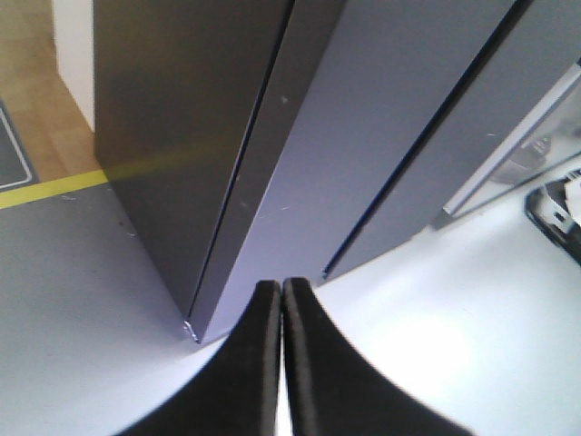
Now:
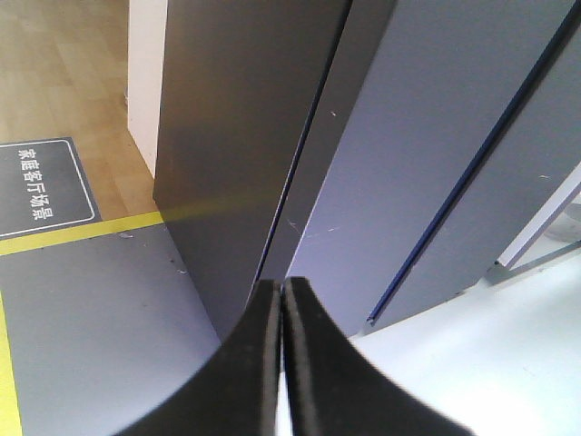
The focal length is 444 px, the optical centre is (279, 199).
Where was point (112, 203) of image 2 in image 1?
[48, 163]
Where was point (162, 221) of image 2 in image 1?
[106, 180]
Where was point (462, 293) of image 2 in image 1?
[409, 240]
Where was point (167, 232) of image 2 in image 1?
[113, 192]
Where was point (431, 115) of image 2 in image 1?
[385, 94]
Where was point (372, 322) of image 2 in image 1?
[325, 275]
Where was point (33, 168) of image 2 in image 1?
out of view
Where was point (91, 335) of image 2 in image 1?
[38, 307]
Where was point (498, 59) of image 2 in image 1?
[455, 34]
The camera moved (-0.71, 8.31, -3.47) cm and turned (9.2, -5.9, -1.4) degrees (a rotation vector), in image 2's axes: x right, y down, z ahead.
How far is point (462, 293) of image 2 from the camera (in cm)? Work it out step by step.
Match in image 1: (409, 240)
Lens distortion: small
With the camera's turn undone = (409, 240) rotated by (-9.2, 5.9, 1.4) degrees = (463, 321)
Parallax in y = 321 − 293 = 28 px
Pixels from centre = 321 − 199 = 122 px
Depth = (focal length × move down − pixels from centre × move ahead) ÷ parallax = (444 × 8.31 − 122 × (-3.47)) ÷ 28 = (3689.64 − (-423.34)) ÷ 28 = 4112.98 ÷ 28 = 146.9 cm
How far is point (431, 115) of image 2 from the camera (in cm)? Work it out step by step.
Match in image 1: (385, 94)
Lens distortion: small
With the camera's turn undone = (385, 94) rotated by (-9.2, 5.9, 1.4) degrees = (433, 168)
Parallax in y = 168 − 115 = 53 px
Pixels from centre = 168 − 199 = -31 px
Depth = (focal length × move down − pixels from centre × move ahead) ÷ parallax = (444 × 8.31 − (-31) × (-3.47)) ÷ 53 = (3689.64 − 107.57) ÷ 53 = 3582.07 ÷ 53 = 67.6 cm
